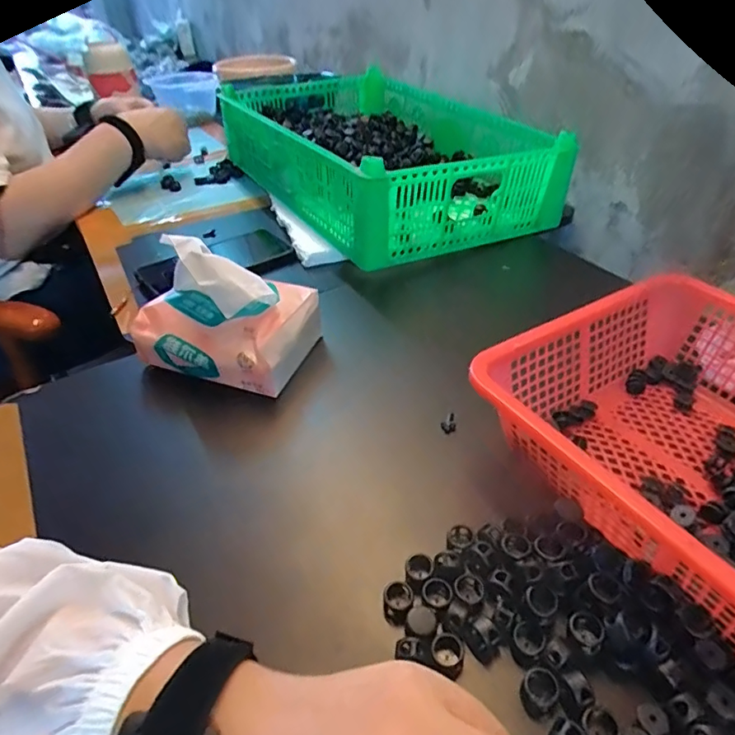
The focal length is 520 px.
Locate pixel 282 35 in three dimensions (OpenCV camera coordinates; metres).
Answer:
(-0.222, -0.862, 1.348)

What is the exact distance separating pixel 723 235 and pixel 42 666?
0.678 m

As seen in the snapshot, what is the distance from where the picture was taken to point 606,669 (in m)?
0.258

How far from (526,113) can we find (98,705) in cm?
79.9

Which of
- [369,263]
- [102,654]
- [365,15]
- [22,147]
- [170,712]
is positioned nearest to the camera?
[170,712]

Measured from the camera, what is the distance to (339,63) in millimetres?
1093

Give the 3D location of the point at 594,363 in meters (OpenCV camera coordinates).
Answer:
(0.173, -0.003, 0.396)

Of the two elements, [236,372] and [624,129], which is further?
[624,129]

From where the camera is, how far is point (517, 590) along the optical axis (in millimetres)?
279

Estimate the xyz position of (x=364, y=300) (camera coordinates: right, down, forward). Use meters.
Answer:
(-0.003, -0.075, 0.582)

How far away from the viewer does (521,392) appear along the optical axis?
0.368m

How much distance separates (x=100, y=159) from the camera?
0.745 m

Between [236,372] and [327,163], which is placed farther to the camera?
[327,163]

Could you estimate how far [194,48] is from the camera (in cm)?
181.5

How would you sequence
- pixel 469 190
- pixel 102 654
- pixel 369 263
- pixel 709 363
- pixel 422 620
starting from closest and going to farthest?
pixel 102 654
pixel 422 620
pixel 709 363
pixel 369 263
pixel 469 190

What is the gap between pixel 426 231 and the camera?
22.70 inches

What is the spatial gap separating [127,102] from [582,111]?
0.678 meters

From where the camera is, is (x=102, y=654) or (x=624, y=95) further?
(x=624, y=95)

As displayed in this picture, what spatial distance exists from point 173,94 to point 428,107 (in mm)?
659

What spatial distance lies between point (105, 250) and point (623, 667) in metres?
0.927

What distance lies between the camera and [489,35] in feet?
2.462

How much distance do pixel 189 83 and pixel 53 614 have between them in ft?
3.869

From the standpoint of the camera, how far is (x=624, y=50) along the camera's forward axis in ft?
1.893
